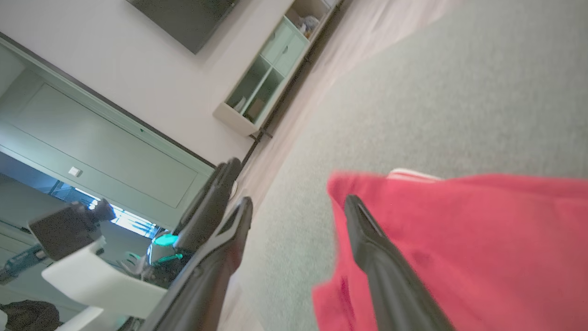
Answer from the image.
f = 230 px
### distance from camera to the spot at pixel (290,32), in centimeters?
213.8 cm.

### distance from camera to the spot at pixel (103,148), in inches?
83.4 in.

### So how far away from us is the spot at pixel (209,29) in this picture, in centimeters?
203.7 cm.

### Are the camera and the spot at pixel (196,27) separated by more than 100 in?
Nope.

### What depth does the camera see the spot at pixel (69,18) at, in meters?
1.711 m.

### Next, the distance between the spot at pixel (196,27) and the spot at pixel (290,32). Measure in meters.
0.794 m.

